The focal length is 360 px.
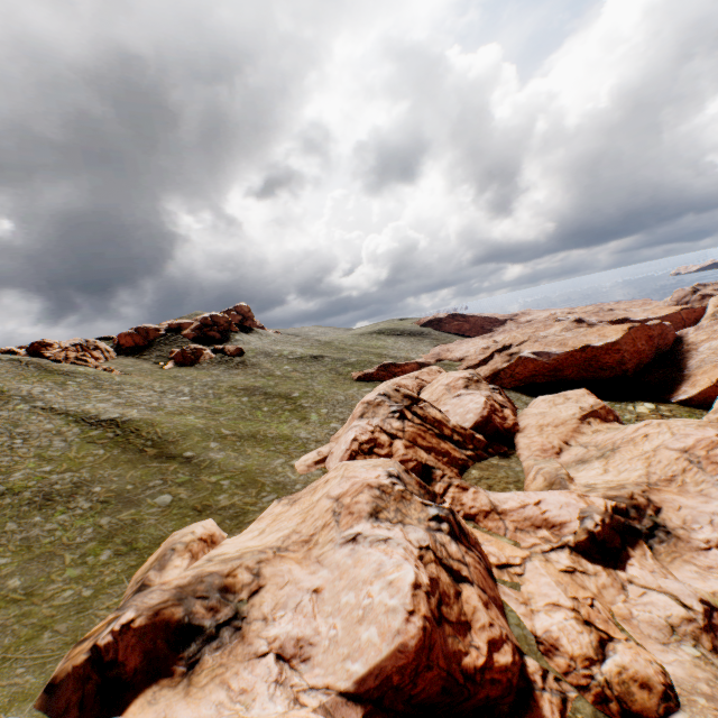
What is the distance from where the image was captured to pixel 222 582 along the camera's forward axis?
58.6 ft

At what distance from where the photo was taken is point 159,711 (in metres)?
13.5

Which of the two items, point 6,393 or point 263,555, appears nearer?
point 263,555

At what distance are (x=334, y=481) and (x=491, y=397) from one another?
27.3 m

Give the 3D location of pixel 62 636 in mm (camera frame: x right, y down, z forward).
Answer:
(-14168, 13257, 17141)

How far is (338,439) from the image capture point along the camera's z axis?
39.1 m

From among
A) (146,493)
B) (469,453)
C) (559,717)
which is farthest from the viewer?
(469,453)

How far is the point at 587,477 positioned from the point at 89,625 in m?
36.3

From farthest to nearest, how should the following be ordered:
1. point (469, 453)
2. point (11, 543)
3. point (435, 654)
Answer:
point (469, 453) > point (11, 543) > point (435, 654)

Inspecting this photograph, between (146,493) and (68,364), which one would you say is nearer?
(146,493)

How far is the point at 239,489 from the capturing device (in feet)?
97.6

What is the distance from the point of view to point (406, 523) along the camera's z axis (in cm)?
1959

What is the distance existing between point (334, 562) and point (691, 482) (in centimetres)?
2753

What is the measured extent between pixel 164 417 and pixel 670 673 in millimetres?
43854

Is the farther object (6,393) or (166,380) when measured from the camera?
(166,380)

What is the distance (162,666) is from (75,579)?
31.9ft

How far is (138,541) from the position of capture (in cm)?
2381

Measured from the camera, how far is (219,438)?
37.9 metres

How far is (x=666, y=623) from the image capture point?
18.8m

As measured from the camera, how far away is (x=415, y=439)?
3359cm

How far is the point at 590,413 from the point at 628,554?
72.9 feet

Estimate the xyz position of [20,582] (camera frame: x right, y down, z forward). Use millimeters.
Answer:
(-18667, 12352, 19812)

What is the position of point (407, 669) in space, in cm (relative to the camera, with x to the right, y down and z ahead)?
(172, 1096, 1269)
